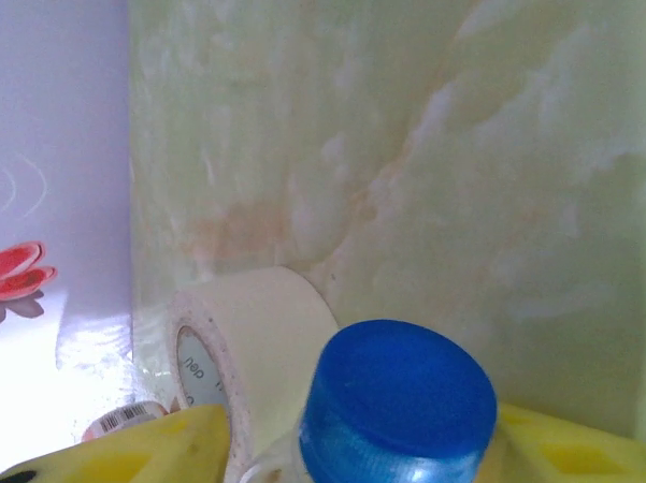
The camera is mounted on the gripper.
Query: After a 90-degree clockwise rotation of the image, is the white tape roll positioned below or above the blue cap at pixel [398, 403]?
A) below
B) above
Result: B)
Query: Which way would a fan aimed from the blue cap at pixel [398, 403] at the white tape roll push the air, right or left as seen by the camera?
A) right
B) left
Result: B)
Query: Assuming identical actual sizes, which would cover more pixels: the white tape roll or the blue cap at pixel [398, 403]?
A) the white tape roll
B) the blue cap
Result: B)
Query: Suppose the lens is sharp at the distance of the blue cap at pixel [398, 403]. Is the white tape roll blurry from being behind the focus or in front of the focus?
A) behind the focus
B) in front of the focus
Result: A)
